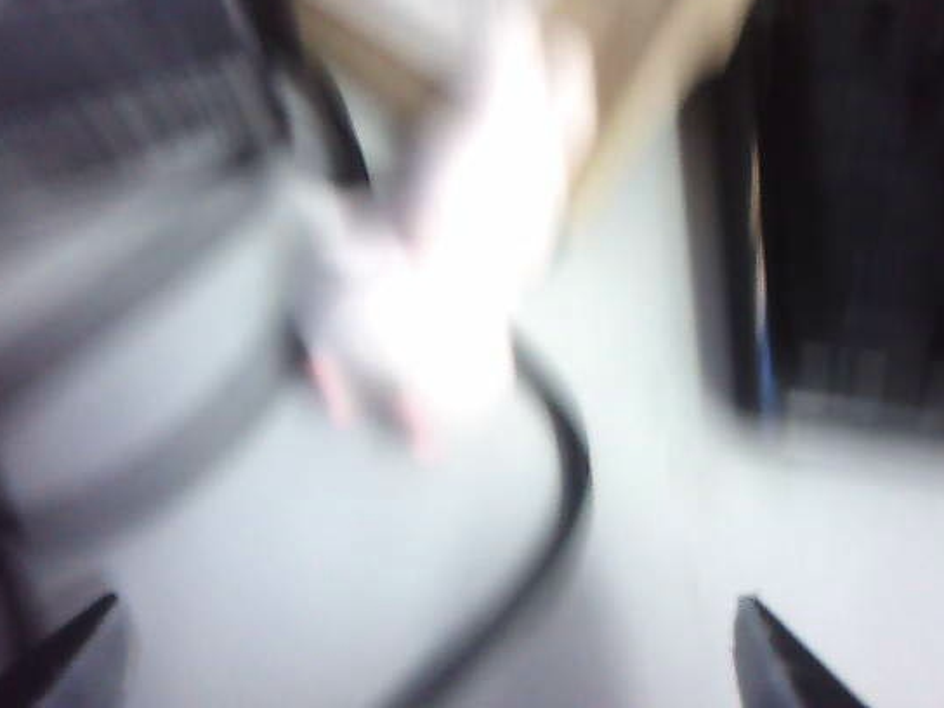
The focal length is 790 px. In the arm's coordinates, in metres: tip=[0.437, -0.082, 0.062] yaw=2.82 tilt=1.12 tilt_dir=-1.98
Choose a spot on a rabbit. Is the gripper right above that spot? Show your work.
Rabbit: at (455, 276)
Where the gripper would land: (405, 649)
Gap right in the image ≈ 0.001 m
Gap up in the image ≈ 0.054 m
Image right, in the arm's axes = (cos(yaw), sin(yaw)) = (cos(2.82), sin(2.82)) = (-0.949, 0.316)
Image up, in the arm's axes = (-sin(yaw), cos(yaw)) = (-0.316, -0.949)
Move = gap right · image right + gap up · image up = 0.001 · (-0.949, 0.316) + 0.054 · (-0.316, -0.949) = (-0.018, -0.051) m
Target = tip + move = (0.437, -0.082) + (-0.018, -0.051) = (0.419, -0.133) m
Length of the move = √((-0.018)² + (-0.051)²) = 0.054 m
Lined up (within 0.02 m)? 0.054 ≥ 0.02, so no
